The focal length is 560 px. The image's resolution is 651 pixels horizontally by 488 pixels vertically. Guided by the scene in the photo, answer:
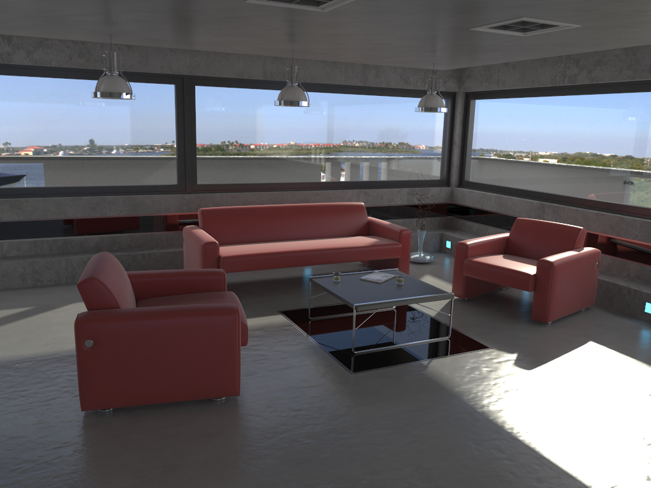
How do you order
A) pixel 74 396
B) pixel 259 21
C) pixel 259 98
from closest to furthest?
1. pixel 74 396
2. pixel 259 21
3. pixel 259 98

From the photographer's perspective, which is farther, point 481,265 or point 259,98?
point 259,98

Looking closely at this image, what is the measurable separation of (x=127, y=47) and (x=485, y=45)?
412cm

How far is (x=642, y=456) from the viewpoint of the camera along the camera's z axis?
3358 millimetres

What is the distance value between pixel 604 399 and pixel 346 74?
548 cm

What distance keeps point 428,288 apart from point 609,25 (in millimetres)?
2565

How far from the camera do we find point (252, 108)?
7.59 m

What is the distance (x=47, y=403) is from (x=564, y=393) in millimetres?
3651

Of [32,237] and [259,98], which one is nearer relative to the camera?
[32,237]

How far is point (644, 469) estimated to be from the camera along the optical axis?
10.6ft

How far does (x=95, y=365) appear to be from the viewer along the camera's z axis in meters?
3.57

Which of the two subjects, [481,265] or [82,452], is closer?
[82,452]

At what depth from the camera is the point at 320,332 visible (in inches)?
207

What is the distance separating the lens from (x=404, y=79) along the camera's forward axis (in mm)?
8333

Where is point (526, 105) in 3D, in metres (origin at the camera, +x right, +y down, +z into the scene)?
(2.78, -1.92, 7.82)

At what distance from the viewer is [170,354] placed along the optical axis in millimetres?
3680

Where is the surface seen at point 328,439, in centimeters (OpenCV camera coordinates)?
(2, 120, 345)

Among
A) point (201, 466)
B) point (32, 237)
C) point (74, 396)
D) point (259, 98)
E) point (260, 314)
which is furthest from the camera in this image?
point (259, 98)

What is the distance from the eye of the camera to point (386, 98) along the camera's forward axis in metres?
8.43

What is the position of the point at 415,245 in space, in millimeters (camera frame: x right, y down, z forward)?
(1375, 24, 8618)

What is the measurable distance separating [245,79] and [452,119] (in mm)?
3443

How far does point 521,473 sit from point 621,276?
13.2ft

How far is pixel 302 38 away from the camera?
5038 millimetres
